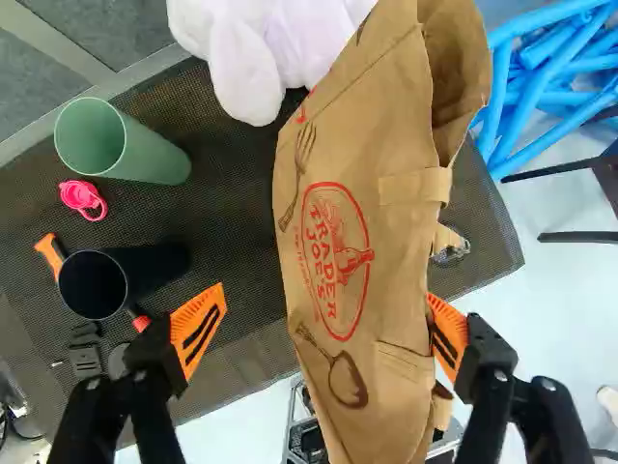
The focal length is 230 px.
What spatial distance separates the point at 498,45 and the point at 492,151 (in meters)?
0.384

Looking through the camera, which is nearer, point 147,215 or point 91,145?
point 91,145

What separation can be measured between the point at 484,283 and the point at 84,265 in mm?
675

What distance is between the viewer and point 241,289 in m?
0.455

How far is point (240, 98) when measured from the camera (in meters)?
0.300

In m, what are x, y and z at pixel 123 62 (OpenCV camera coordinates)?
(-0.318, -0.293, 0.361)

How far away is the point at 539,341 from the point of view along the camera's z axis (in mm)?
1185

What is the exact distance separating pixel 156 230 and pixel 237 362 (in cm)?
30.5

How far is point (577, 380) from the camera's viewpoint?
1209 mm

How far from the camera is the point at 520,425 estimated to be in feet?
0.341

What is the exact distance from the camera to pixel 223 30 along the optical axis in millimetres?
245

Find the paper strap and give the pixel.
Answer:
[406, 357]

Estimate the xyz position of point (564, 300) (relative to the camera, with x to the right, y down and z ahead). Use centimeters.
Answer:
(128.2, 30.3, 116.7)

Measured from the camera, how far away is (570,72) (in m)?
0.921

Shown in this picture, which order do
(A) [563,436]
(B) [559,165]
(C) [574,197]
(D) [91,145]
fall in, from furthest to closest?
1. (C) [574,197]
2. (B) [559,165]
3. (D) [91,145]
4. (A) [563,436]

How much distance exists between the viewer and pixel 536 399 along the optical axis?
0.097 meters

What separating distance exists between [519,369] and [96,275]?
175.2 centimetres

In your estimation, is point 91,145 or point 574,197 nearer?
point 91,145
